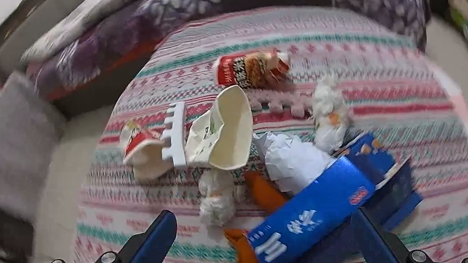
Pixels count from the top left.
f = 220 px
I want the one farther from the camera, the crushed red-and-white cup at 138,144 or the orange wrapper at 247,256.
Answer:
crushed red-and-white cup
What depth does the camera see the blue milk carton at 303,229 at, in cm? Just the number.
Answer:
14.1
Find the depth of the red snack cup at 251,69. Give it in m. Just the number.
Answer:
0.259
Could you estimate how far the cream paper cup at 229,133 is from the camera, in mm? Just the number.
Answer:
195
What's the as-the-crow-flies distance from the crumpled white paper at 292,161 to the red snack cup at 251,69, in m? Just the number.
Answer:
0.141
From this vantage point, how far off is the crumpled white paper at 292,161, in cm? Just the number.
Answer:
18.5
